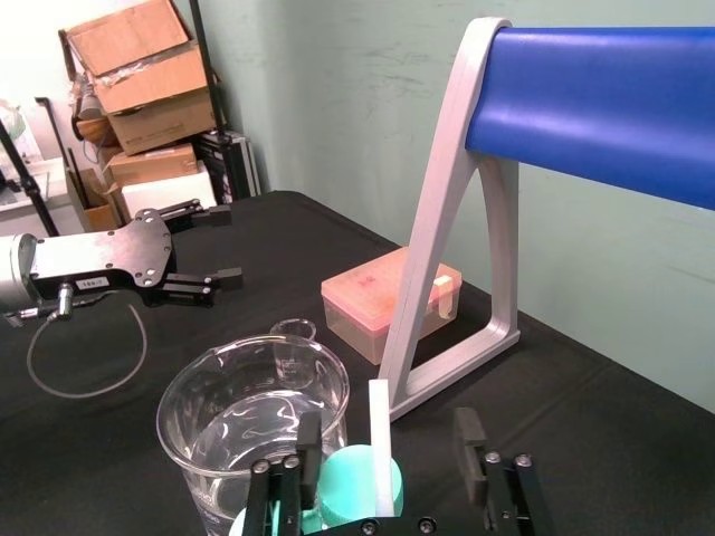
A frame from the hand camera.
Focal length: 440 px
estimated depth of the rod at column 383, row 448 = 16.5 centimetres
camera proximity pixel column 579, row 369 vs pixel column 136, row 474 = Pixel column 136, row 474
distance pixel column 407, row 455 to the rod at column 383, row 448 = 17.4 centimetres
pixel column 136, row 474 / pixel column 619, row 94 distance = 38.2 centimetres
pixel column 619, row 94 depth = 20.1 centimetres
